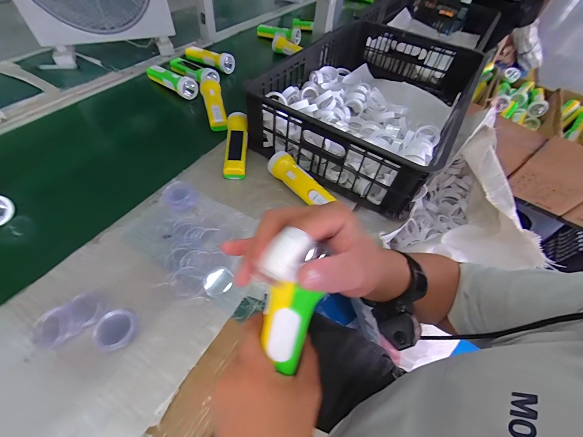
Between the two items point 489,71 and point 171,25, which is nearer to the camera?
point 171,25

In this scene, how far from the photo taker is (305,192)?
0.490 m

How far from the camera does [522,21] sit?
1.209 metres

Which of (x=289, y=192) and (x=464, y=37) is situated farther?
(x=464, y=37)

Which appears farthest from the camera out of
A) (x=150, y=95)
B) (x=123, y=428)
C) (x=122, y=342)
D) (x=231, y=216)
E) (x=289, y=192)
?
(x=150, y=95)

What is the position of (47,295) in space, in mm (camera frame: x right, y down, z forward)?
(-343, 108, 365)

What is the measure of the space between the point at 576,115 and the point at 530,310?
1.103 m

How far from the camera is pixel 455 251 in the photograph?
47.2cm

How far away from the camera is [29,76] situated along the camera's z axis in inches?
26.73

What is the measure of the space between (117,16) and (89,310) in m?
0.818

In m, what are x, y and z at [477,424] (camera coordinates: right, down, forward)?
(0.146, 0.161, 0.203)

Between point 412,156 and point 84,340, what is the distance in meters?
0.578

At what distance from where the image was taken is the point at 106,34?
29.55 inches

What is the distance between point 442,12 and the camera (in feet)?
4.067

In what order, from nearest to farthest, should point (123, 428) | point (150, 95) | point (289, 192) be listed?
point (123, 428) < point (289, 192) < point (150, 95)

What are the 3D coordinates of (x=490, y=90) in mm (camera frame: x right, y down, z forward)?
(726, -467, 949)

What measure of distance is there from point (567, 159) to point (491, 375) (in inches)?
35.14

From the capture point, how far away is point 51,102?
63.7 cm

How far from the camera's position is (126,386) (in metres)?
0.311

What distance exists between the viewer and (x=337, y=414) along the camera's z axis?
0.391 m

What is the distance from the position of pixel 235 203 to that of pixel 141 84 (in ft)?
2.461

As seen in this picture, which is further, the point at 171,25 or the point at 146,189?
the point at 146,189

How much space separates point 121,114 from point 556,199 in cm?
153.7
